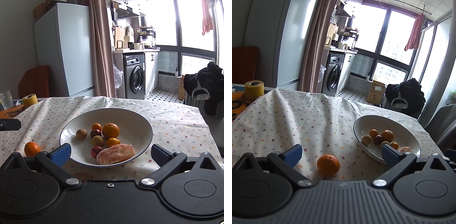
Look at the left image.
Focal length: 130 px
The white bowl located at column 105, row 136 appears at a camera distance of 29.1 cm.
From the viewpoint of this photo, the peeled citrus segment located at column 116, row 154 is 23.2 cm away.
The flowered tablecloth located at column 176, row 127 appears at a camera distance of 32.4 cm.
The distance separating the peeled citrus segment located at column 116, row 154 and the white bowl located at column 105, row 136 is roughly 6.7 cm.
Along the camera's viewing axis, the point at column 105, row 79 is 129.7 cm out.
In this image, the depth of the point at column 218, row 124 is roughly 77.8 cm.
